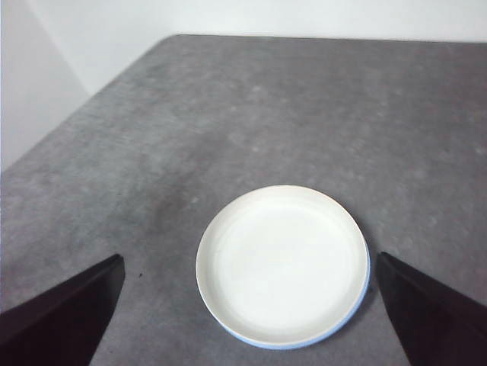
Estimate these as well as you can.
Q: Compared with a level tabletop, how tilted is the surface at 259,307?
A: Roughly 4 deg.
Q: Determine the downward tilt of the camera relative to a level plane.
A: Roughly 46 deg.
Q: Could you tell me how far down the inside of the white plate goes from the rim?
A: Roughly 20 millimetres.
